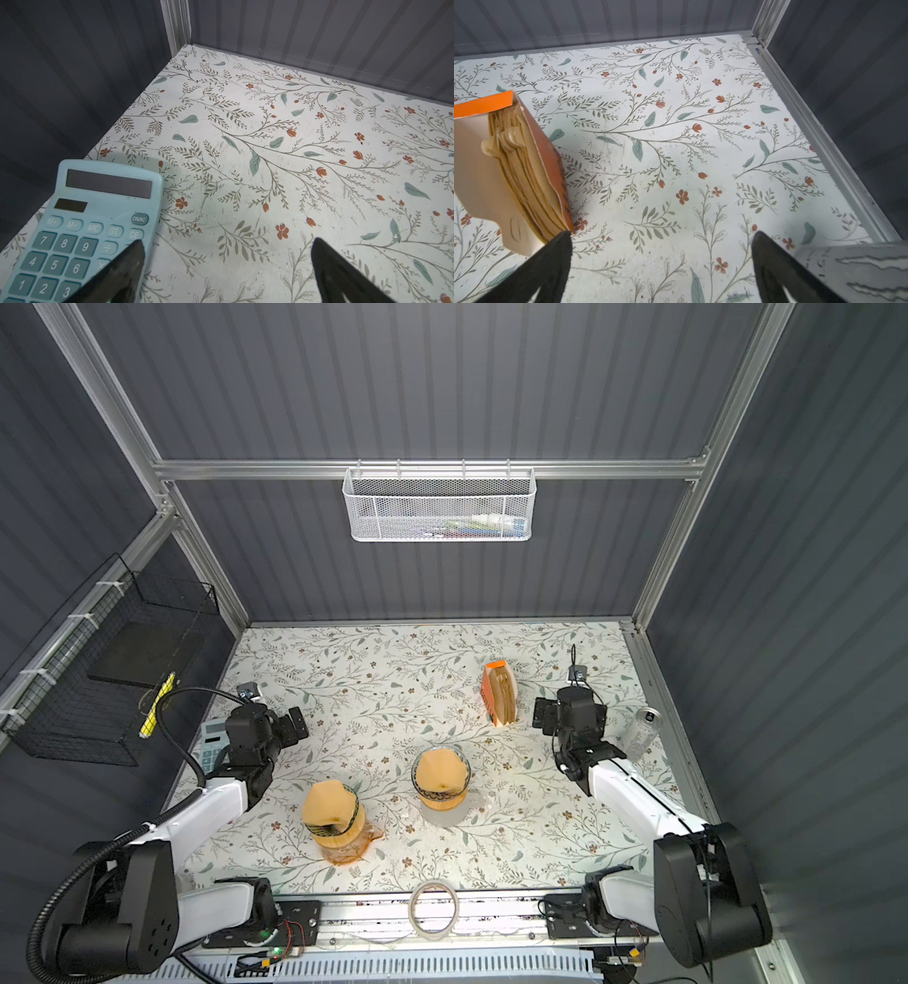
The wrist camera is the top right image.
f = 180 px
> I need to line up with the silver can @ (871, 271). How far sideways?
Right 142mm
> From the fingertips, how far forward (along the gripper axis) is the silver can @ (871, 271)?
Approximately 8mm
> Up or down, and how much, to bring the fingers in line with the silver can @ (871, 271) in the wrist camera picture?
Down 43mm
